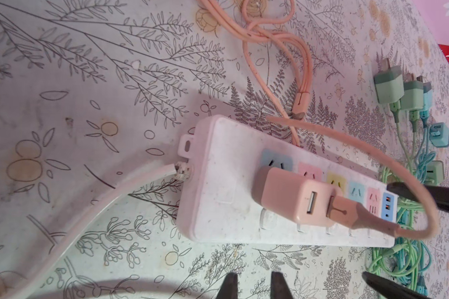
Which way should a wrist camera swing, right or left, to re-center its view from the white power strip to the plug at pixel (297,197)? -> right
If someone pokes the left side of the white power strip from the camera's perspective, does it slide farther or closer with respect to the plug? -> closer
